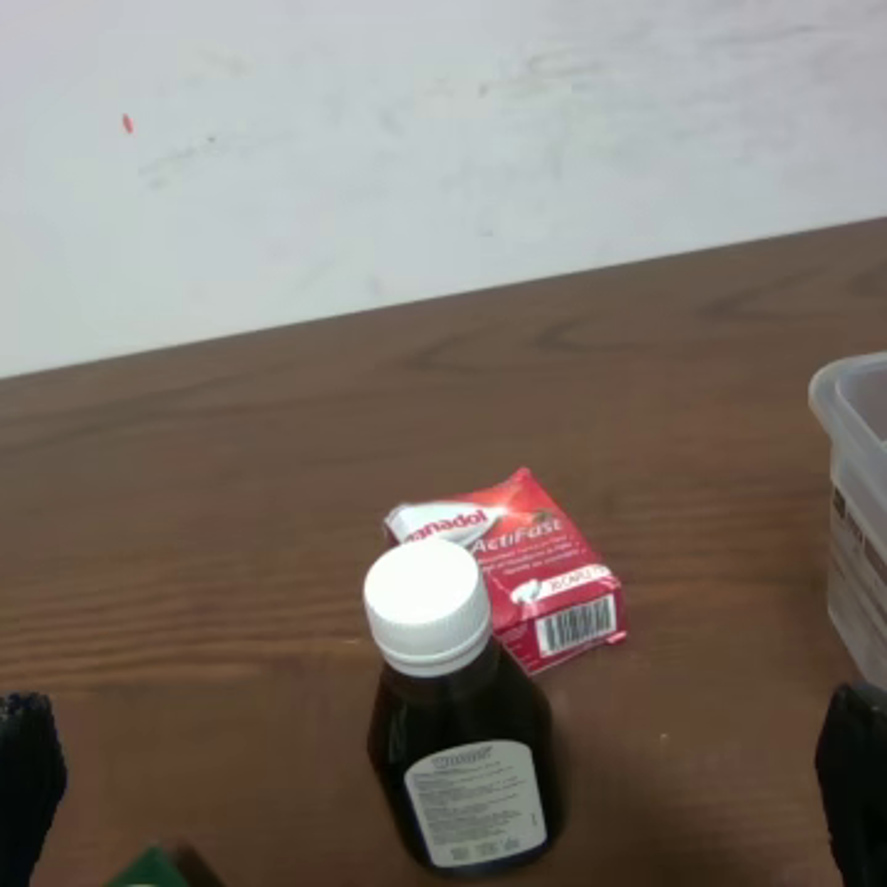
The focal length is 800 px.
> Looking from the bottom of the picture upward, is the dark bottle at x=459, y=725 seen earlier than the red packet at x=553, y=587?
yes
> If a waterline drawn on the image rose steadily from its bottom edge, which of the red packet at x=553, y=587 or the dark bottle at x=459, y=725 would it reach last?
the red packet
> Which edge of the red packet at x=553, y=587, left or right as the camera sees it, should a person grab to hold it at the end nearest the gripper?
left
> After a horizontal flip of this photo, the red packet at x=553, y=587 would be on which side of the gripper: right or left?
left
